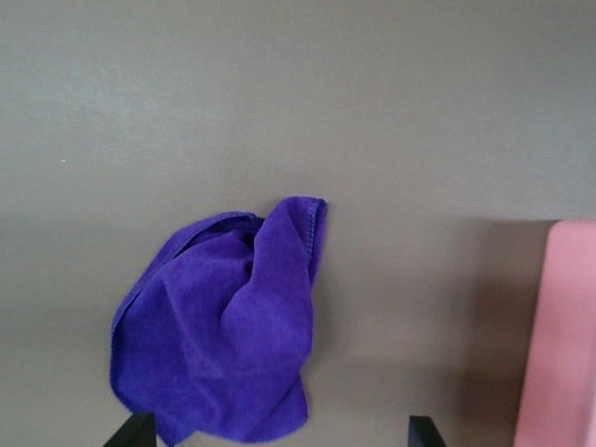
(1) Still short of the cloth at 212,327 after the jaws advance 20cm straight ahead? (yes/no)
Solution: No
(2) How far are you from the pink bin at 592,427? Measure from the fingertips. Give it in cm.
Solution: 19.6cm
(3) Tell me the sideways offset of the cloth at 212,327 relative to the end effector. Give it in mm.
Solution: Left by 59mm
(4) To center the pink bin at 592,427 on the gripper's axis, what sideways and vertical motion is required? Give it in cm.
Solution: Right by 17.4cm and down by 4.4cm
